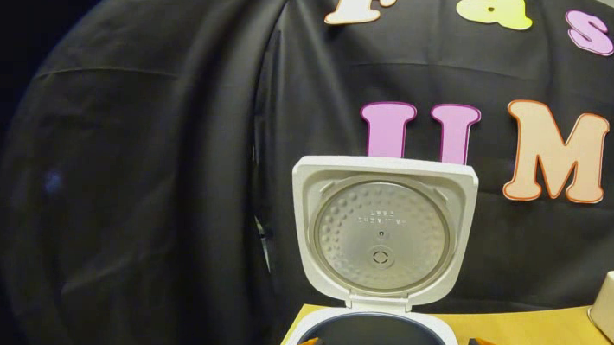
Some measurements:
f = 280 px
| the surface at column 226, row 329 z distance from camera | 58.3cm |
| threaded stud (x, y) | Threaded stud not visible |
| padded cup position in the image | Not in frame |
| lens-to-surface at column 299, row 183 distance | 33.0cm |
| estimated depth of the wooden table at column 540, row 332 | 34.0cm |
